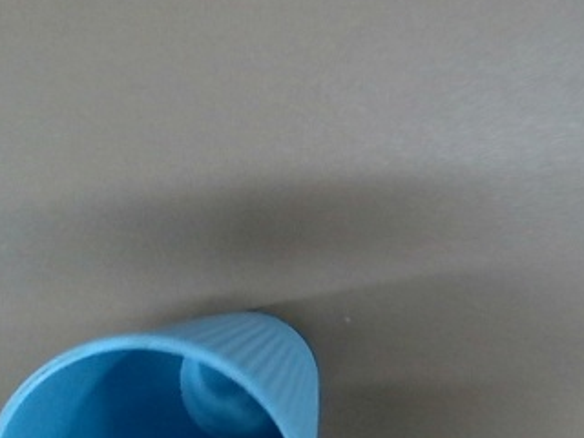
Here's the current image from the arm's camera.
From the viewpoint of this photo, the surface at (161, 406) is 27.1 centimeters away.
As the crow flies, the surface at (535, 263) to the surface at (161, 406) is 15.1 centimeters.
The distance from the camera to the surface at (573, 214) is 25.6 centimeters.
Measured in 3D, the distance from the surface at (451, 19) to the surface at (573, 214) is 8.7 centimeters.
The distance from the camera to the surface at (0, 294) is 29.8 centimeters.
